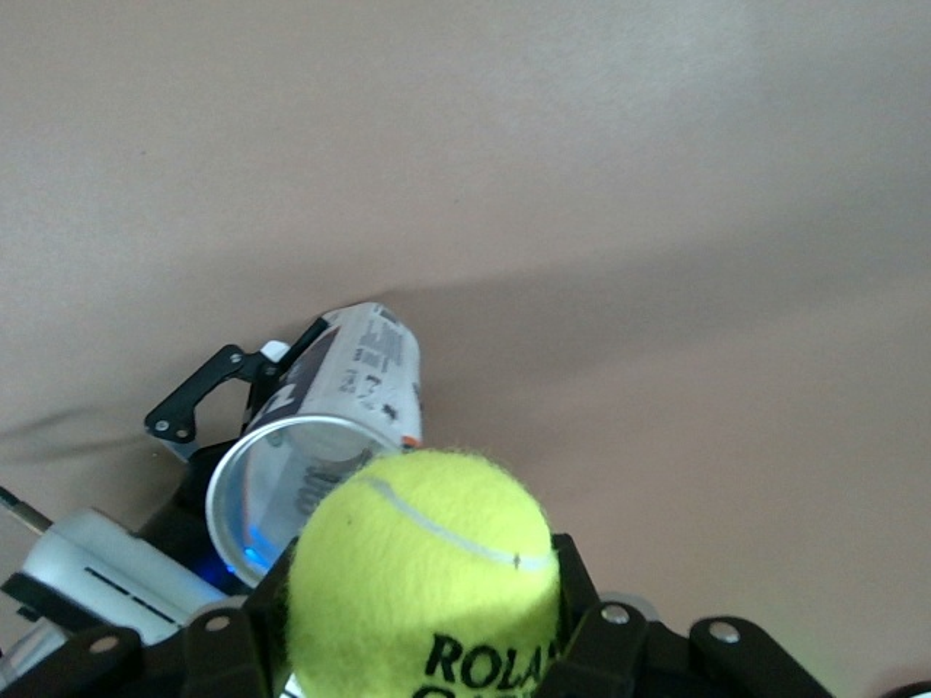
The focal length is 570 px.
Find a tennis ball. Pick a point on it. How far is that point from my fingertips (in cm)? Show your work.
Where the fingertips would meet: at (431, 556), depth: about 16.4 cm
Tennis ball: at (425, 578), depth: about 10.7 cm
Forward = object depth - fingertip depth = 10.7 - 16.4 = -5.7 cm
Right of the fingertips: about 0.3 cm
Down from the fingertips: about -1.6 cm
Total distance = sqrt(forward^2 + right^2 + down^2) = sqrt((-5.7)^2 + 0.3^2 + (-1.6)^2) = 5.9 cm
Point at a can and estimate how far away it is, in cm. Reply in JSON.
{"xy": [344, 406], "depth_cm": 19.5}
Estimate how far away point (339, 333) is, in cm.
28.6
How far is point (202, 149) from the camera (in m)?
0.35
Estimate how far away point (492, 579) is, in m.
0.11
